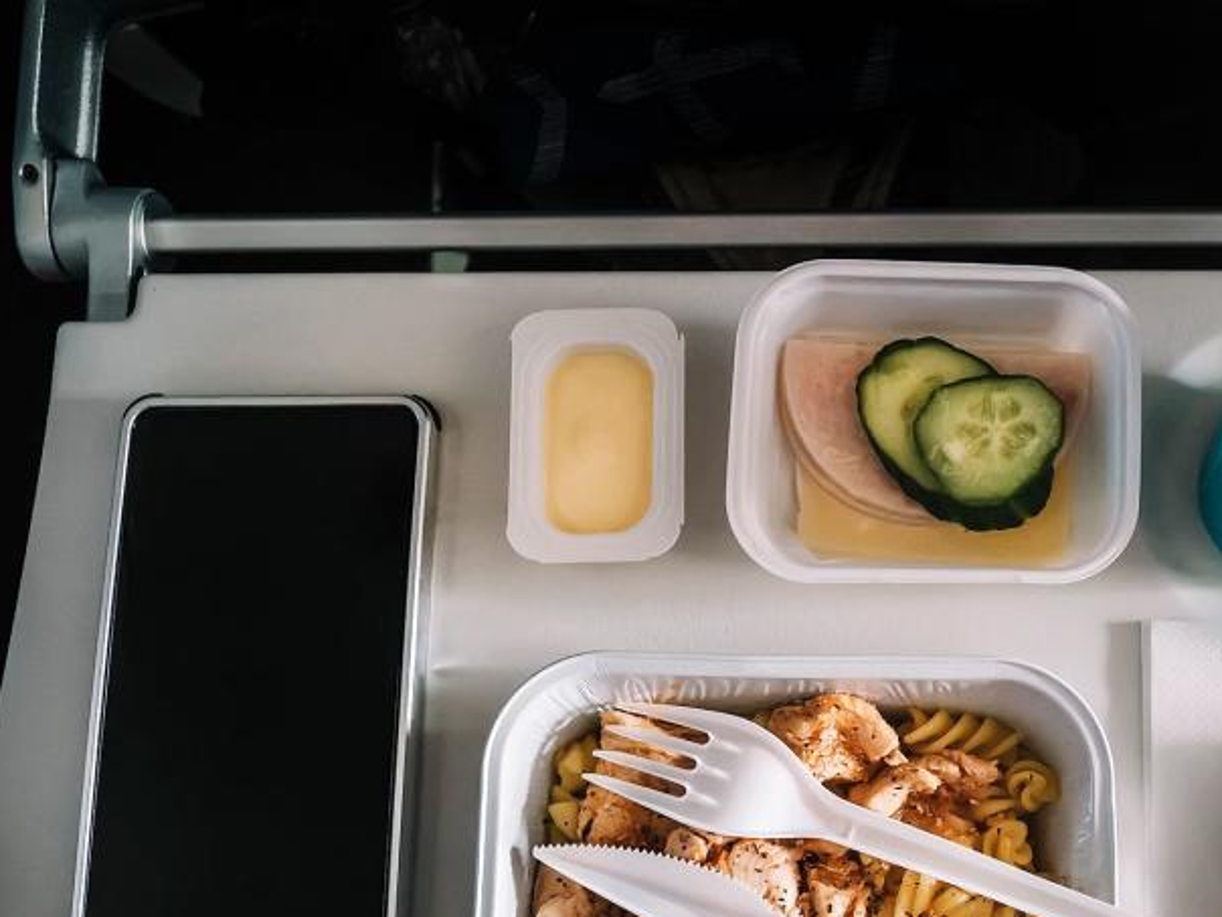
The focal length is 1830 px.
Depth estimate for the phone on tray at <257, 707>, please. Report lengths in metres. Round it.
Roughly 0.43 metres.
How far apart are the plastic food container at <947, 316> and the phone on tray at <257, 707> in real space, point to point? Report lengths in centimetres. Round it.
Straight line: 19 centimetres.
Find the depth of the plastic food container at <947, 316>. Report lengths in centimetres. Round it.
Depth: 45 centimetres.
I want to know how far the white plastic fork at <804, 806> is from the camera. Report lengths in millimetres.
413 millimetres.
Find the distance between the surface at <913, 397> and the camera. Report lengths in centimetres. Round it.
43 centimetres, roughly.
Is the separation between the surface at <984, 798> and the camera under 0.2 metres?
No
